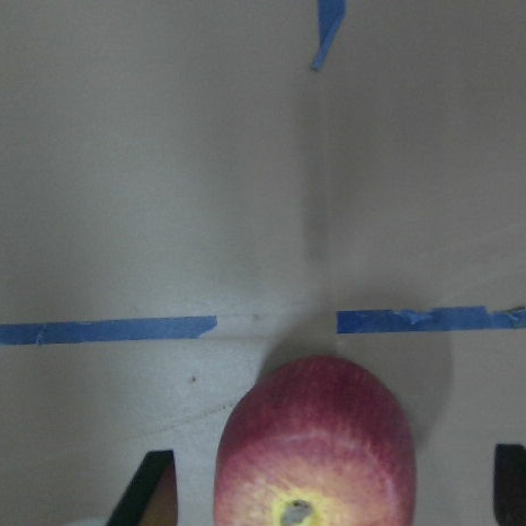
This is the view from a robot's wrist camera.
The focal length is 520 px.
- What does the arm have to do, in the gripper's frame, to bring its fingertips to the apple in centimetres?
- Move the gripper 0.4 cm left, 0.3 cm down and 0.4 cm forward.
